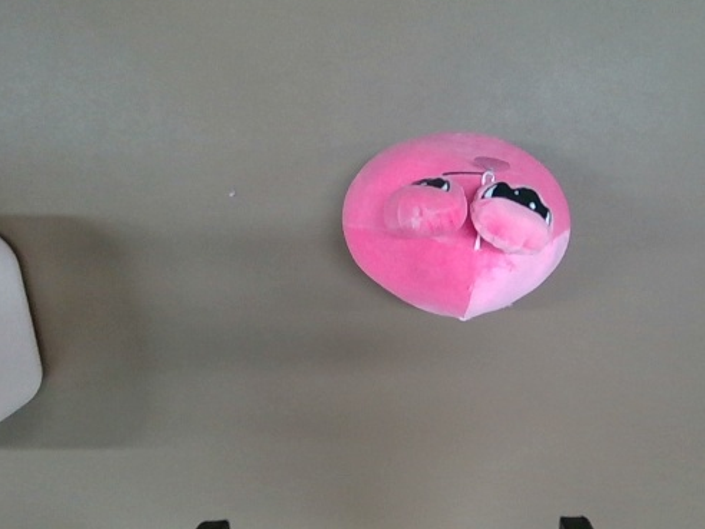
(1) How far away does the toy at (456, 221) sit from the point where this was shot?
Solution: Approx. 35.3 cm.
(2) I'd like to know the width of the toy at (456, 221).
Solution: Approx. 17.3 cm.
